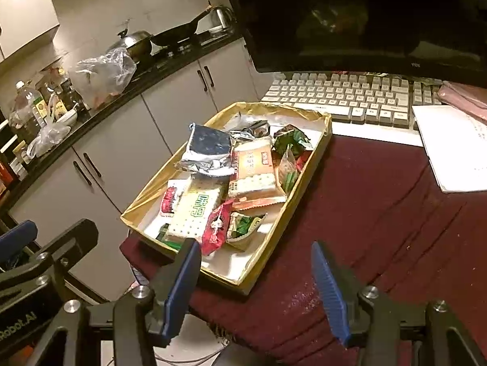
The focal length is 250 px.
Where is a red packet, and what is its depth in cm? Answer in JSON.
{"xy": [214, 231], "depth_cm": 24.5}
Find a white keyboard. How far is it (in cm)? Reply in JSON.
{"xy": [343, 96], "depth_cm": 40.9}
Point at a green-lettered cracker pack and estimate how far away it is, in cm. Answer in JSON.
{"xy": [194, 213], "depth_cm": 27.8}
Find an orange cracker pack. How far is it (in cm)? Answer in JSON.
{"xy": [257, 168], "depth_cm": 30.2}
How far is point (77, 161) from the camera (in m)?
0.79
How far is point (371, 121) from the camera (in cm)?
36.7
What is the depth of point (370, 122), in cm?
37.0
